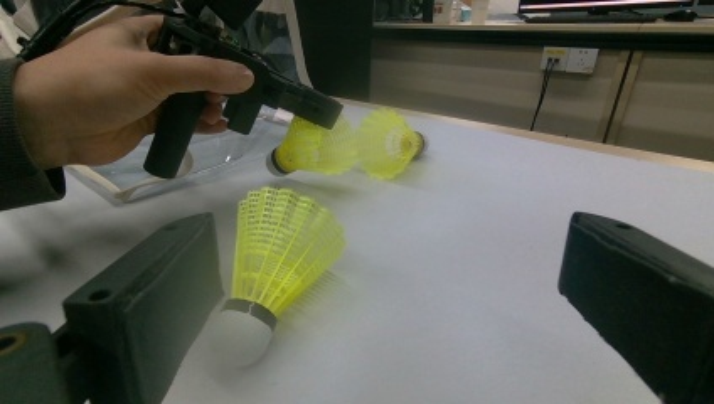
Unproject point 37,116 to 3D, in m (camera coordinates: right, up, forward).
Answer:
(-0.174, 0.046, 0.198)

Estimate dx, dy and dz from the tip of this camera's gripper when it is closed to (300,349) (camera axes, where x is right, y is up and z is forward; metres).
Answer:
(-0.036, -0.065, 0.063)

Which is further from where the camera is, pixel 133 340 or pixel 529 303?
pixel 529 303

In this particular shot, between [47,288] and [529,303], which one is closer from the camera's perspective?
[529,303]

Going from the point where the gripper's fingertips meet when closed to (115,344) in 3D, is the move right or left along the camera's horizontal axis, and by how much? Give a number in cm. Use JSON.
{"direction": "left", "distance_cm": 4.6}

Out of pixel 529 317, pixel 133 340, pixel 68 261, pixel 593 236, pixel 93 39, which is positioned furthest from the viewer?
pixel 68 261

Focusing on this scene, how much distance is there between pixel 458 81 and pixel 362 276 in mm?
1618

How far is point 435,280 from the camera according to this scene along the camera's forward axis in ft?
0.709

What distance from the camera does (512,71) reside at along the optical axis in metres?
1.492

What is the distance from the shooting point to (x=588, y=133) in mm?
1392

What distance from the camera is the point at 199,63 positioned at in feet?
0.704

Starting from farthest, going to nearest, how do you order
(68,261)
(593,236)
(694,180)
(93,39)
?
(694,180), (68,261), (93,39), (593,236)

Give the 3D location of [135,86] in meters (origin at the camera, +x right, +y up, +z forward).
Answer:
(-0.125, 0.065, 0.206)

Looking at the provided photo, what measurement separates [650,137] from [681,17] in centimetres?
40.2

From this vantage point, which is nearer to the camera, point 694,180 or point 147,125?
point 147,125

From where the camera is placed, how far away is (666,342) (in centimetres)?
6.4

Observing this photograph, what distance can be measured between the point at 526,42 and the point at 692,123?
2.024 feet

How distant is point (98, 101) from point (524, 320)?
259 millimetres

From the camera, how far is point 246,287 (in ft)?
0.557

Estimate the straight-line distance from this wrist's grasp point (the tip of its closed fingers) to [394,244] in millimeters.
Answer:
141

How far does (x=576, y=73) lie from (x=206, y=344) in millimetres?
1576

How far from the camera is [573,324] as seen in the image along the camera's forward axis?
183mm

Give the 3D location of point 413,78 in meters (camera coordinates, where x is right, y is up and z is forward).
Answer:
(0.279, 0.606, 1.798)

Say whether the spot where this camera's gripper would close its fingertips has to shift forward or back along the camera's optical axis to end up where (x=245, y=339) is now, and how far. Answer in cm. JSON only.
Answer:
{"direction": "forward", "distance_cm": 4.3}

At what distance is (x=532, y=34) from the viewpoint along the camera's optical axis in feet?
4.590

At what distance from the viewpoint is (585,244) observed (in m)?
0.083

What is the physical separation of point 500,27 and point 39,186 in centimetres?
160.6
